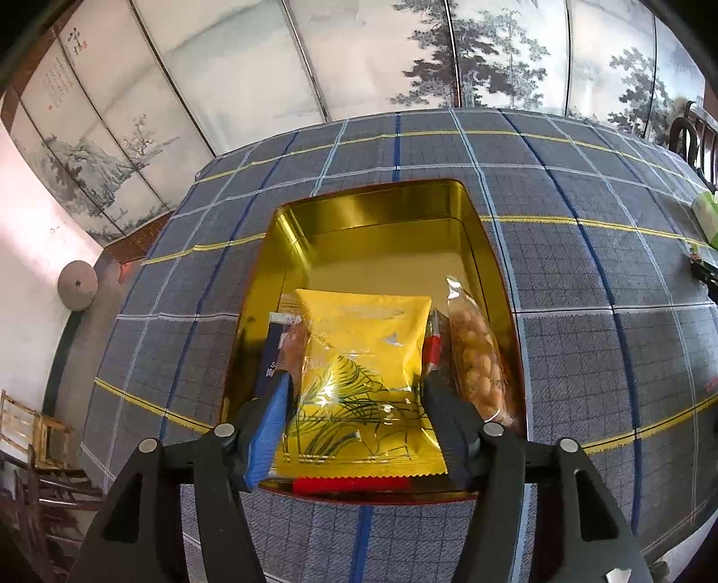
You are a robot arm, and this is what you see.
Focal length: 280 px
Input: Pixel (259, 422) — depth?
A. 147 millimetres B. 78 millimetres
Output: B. 78 millimetres
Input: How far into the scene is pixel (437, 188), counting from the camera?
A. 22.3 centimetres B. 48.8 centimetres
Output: A. 22.3 centimetres
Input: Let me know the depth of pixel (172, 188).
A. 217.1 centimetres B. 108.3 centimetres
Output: B. 108.3 centimetres
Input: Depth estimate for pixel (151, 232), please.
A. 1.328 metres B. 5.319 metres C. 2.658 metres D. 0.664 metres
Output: A. 1.328 metres
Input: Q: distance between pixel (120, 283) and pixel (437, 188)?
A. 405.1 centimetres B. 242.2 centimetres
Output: B. 242.2 centimetres
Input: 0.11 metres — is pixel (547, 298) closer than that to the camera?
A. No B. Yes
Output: A. No
